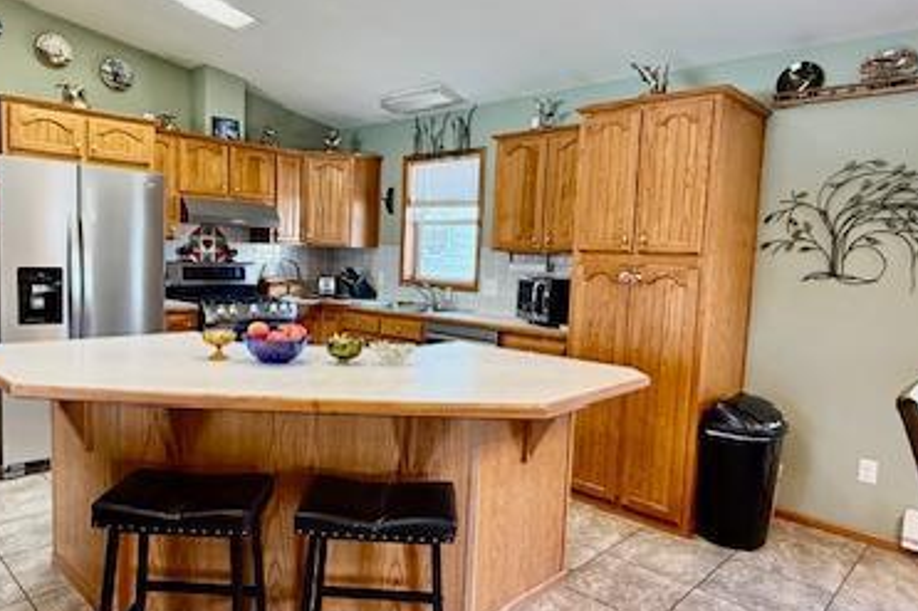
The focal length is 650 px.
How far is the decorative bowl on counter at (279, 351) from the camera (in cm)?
219.5
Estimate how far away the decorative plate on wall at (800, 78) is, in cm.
315.0
